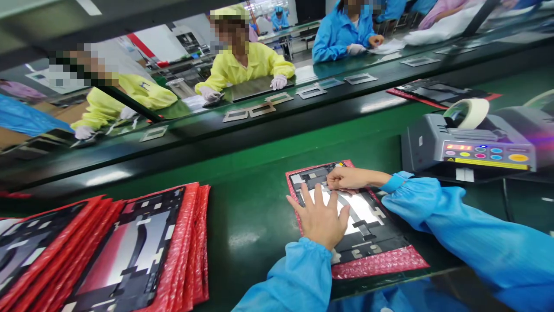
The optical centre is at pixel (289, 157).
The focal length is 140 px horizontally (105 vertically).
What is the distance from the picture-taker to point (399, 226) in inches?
10.34

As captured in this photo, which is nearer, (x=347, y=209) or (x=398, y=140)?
(x=347, y=209)

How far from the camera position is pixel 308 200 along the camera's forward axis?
0.979ft

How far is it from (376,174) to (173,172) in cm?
68.1

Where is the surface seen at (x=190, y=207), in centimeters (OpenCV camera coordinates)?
(-22.8, 15.2, 31.2)

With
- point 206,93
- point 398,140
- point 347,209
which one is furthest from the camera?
point 206,93

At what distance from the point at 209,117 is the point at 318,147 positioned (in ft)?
2.537

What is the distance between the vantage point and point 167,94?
0.959m

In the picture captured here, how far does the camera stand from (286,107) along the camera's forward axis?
0.665 metres

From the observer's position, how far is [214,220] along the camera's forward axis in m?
0.354

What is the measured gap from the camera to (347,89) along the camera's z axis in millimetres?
683

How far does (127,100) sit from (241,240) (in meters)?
1.046

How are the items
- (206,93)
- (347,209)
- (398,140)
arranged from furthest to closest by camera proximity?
(206,93)
(398,140)
(347,209)

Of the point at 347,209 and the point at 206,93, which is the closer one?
the point at 347,209

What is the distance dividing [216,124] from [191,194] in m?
0.684

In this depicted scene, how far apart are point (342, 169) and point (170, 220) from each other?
0.396m

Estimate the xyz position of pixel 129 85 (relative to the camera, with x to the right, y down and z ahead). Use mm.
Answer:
(-1067, -633, 899)

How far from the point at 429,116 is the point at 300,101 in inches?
20.77

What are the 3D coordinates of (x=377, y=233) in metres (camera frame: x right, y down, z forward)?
(0.169, 0.193, 0.260)

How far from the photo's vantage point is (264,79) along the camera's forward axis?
1040 millimetres

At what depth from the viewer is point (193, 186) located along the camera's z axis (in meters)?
0.357

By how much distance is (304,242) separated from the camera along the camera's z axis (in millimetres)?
238
